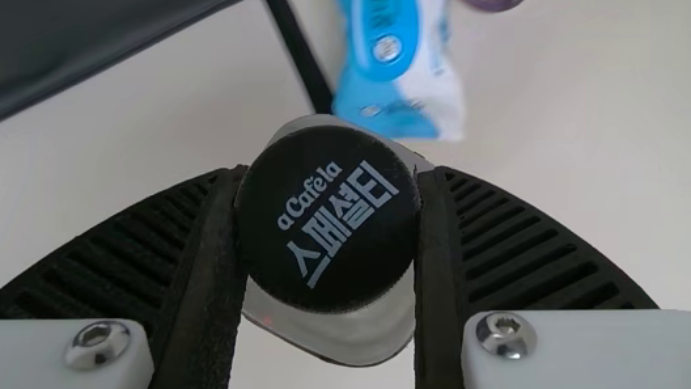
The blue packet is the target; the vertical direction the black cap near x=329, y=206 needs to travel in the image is up.
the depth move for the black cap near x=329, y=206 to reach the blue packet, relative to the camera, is farther
